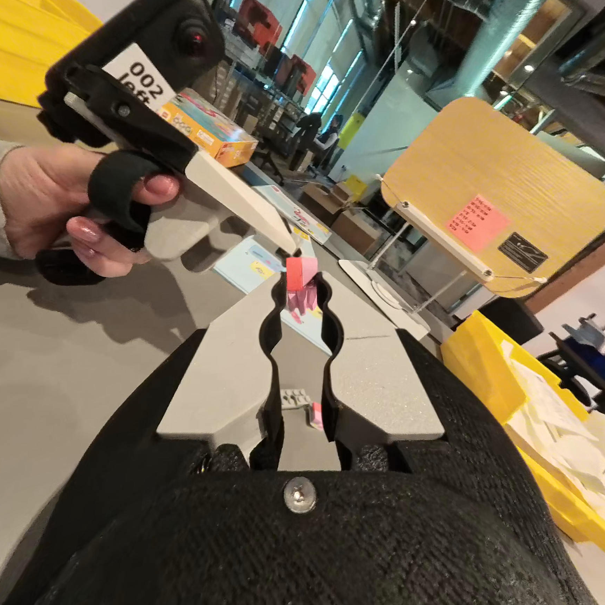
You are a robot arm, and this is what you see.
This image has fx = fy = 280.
(1) Which of the spot at pixel [318, 388] and the spot at pixel [506, 520] is the camera farther from? Answer in a sentence.
Solution: From the camera's viewpoint, the farther of the spot at pixel [318, 388] and the spot at pixel [506, 520] is the spot at pixel [318, 388].
(2) distance the spot at pixel [219, 567] and the spot at pixel [499, 426]
Roughly is fine. Answer in a sentence.
Solution: From the spot at pixel [219, 567] to the spot at pixel [499, 426] it is 6 cm.
(3) Which object, the spot at pixel [50, 473] or the spot at pixel [219, 567], has more distance to the camera? Answer in a sentence.
Solution: Between the spot at pixel [50, 473] and the spot at pixel [219, 567], the greater distance from the camera belongs to the spot at pixel [50, 473].
